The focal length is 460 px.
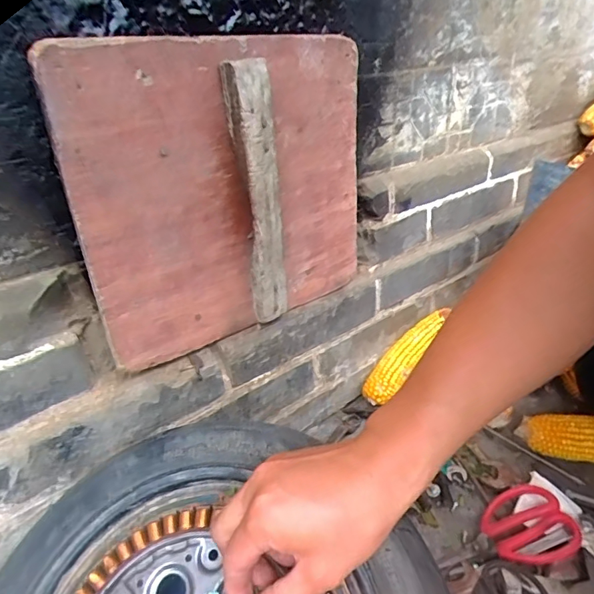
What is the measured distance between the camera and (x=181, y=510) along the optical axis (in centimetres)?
36.8

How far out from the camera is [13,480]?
397 millimetres

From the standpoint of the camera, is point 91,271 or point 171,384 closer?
point 91,271

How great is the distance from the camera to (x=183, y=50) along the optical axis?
39.3 centimetres

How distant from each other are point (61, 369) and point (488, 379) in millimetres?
354

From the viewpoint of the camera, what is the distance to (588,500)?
20.23 inches

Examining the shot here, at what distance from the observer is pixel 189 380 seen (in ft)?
1.594

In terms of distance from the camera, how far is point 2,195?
0.356m

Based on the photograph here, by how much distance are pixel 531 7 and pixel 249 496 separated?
0.818 metres

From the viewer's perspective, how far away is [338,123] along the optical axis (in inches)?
20.63

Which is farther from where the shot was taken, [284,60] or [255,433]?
[284,60]

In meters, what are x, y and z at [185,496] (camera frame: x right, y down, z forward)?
(-0.091, 0.164, 0.377)

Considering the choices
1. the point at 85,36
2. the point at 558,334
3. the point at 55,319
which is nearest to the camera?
the point at 558,334

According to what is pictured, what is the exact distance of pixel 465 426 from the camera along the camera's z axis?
290 millimetres

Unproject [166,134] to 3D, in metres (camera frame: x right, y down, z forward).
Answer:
(-0.116, -0.144, 0.407)

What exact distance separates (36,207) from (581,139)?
3.207ft

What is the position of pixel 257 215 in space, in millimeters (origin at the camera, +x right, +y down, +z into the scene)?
(-40, -81, 461)

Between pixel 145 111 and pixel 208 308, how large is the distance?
0.658 ft

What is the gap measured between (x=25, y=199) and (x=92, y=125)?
0.265 feet

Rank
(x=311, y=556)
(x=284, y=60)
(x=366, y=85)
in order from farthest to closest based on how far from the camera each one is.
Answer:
(x=366, y=85), (x=284, y=60), (x=311, y=556)

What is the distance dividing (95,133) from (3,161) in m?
0.070

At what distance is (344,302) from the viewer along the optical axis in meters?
0.594

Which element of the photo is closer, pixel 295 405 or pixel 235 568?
pixel 235 568
